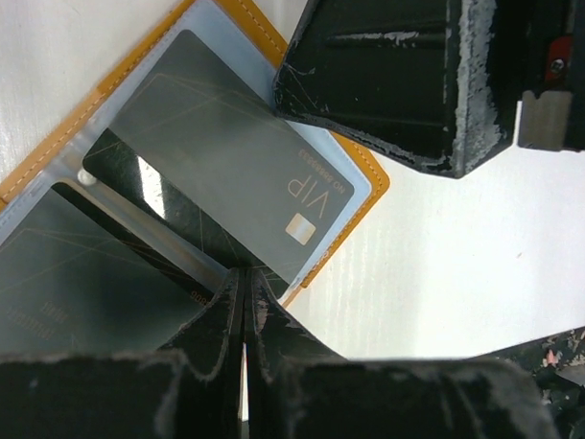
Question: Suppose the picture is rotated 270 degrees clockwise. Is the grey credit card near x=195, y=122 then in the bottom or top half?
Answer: bottom

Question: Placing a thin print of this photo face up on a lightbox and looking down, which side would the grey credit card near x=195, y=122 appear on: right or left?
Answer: left

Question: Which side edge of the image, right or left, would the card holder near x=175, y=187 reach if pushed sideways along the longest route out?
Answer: right

